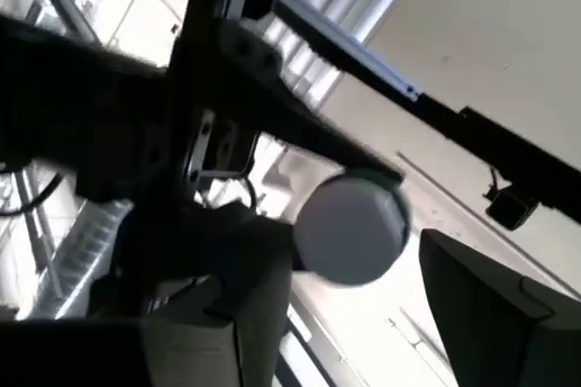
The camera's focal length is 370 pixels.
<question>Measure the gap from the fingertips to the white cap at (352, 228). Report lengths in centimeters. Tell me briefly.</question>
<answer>Straight-line range from the fingertips to the white cap at (352, 228): 1.8 cm.</answer>
